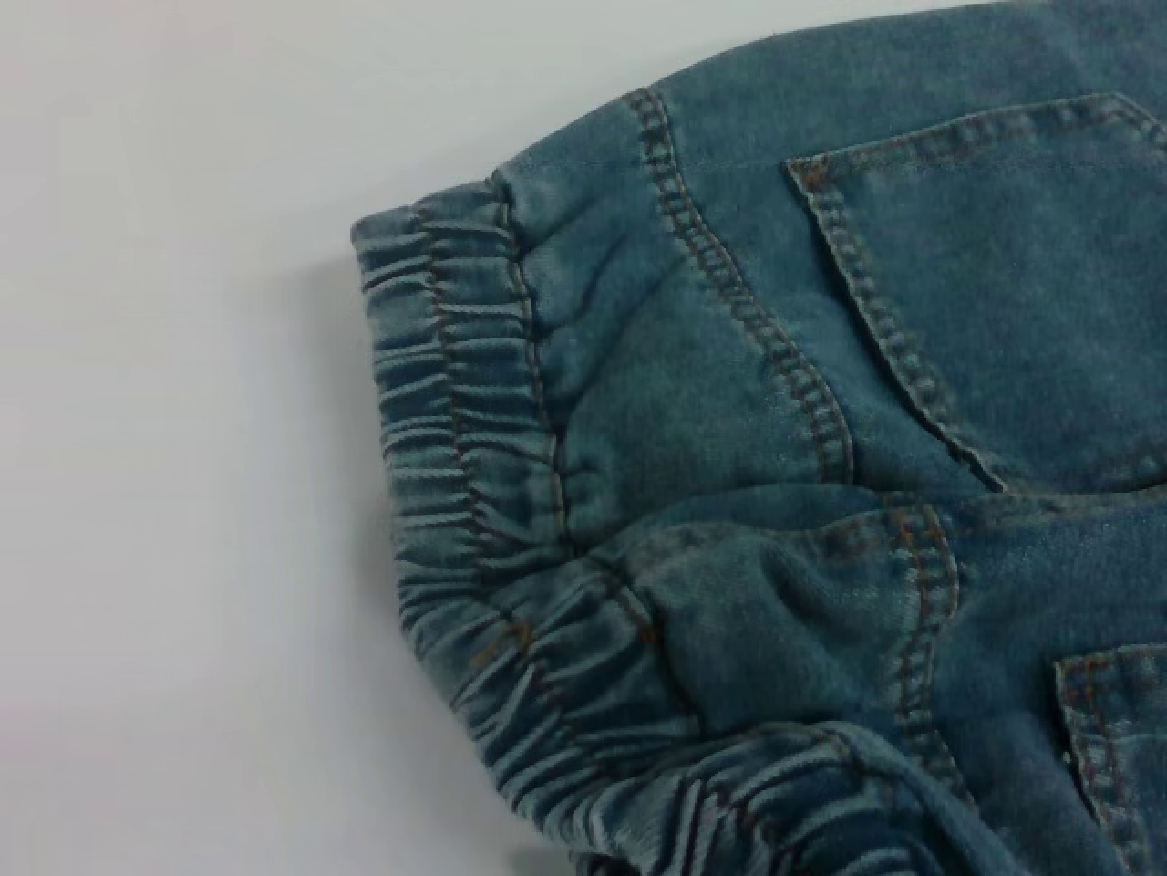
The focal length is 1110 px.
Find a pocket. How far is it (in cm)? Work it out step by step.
Position in the image: (1113, 692)
Edge pixels: (1111, 650), (1111, 840)
Apparent size = 840 − 650 = 190 px
Real size ≈ 4.2 cm
Depth = focal length × real size ÷ apparent size = 1110 × 4.2 ÷ 190 = 24.5 cm
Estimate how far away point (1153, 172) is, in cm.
33.9
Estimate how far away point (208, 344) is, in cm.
29.8
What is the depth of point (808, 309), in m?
0.301
